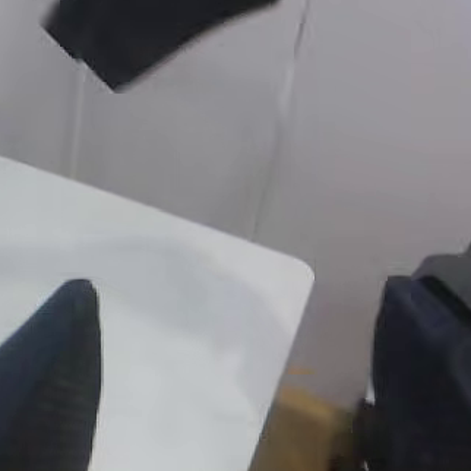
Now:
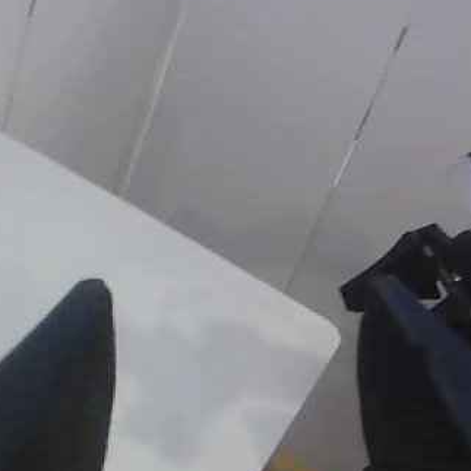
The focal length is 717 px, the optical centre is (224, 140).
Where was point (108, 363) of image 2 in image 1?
on the gripper
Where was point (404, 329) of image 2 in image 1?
on the gripper
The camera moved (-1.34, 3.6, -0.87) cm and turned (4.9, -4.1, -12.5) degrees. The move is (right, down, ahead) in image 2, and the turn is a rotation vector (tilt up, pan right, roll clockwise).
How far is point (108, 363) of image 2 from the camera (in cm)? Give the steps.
Same point in image 1: it moves with the camera, so can't triangulate
Depth ≈ 11.4 cm
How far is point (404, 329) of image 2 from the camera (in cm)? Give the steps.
Same point in image 1: it moves with the camera, so can't triangulate
Depth ≈ 9.8 cm
